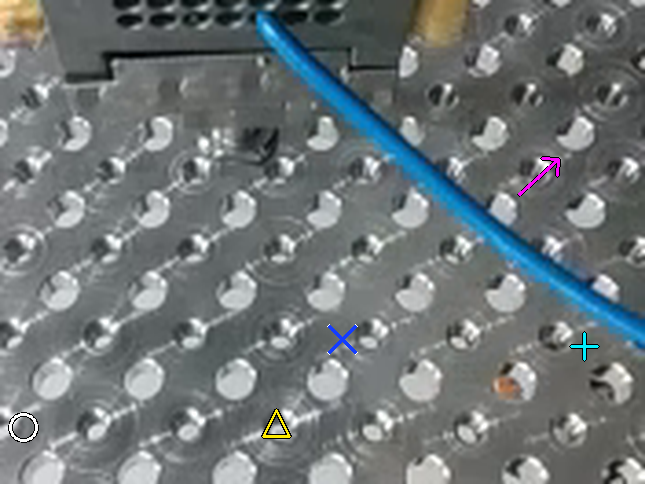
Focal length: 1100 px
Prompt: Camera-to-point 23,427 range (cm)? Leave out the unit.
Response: 24.2

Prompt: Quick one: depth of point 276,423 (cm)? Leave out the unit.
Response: 24.6

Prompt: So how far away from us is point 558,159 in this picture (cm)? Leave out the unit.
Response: 27.0

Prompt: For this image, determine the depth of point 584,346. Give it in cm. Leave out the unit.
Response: 25.3

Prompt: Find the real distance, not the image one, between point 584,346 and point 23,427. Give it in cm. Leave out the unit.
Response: 12.5

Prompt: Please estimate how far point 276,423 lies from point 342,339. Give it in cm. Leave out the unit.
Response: 2.4

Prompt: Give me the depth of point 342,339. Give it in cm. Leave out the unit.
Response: 25.2

